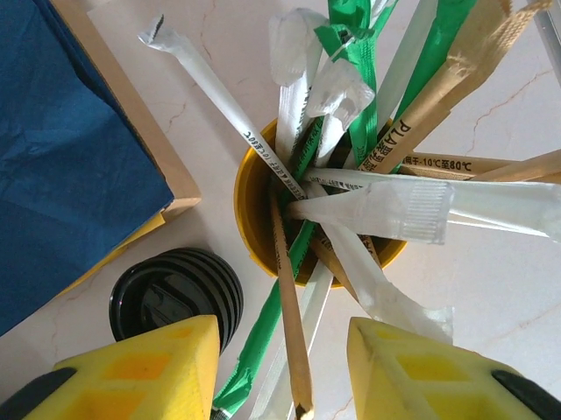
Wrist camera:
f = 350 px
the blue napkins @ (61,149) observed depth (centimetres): 24.0
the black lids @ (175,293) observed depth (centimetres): 25.4
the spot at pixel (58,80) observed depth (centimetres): 23.3
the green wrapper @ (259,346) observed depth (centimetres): 13.9
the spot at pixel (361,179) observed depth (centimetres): 15.2
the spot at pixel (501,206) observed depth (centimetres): 8.5
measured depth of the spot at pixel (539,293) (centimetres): 27.0
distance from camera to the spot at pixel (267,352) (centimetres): 29.7
